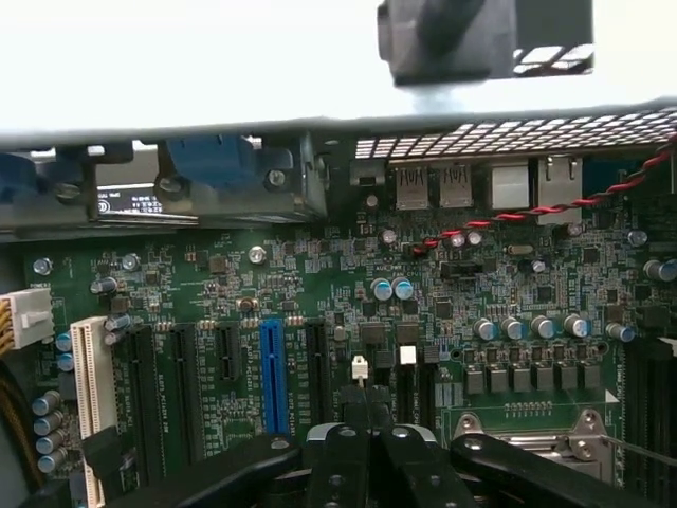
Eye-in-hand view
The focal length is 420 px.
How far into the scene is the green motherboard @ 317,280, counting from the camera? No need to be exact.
Depth: 19 centimeters.

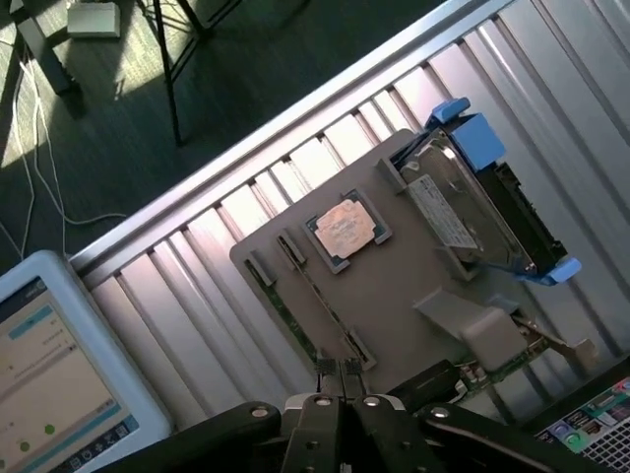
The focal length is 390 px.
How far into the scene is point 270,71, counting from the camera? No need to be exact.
Depth: 117 centimeters.

